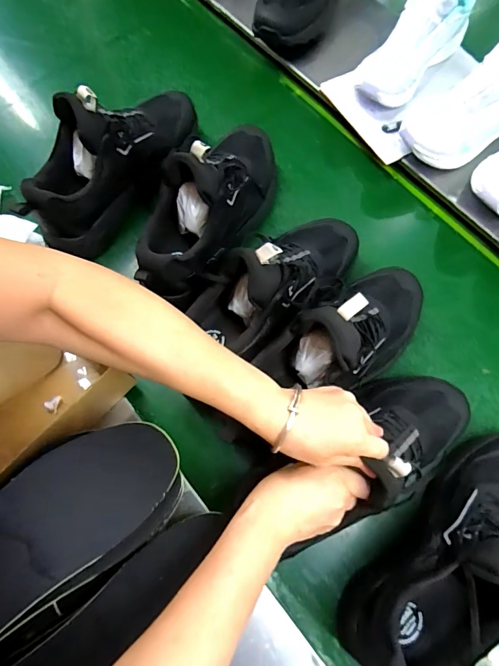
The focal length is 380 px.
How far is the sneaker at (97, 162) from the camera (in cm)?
54.7
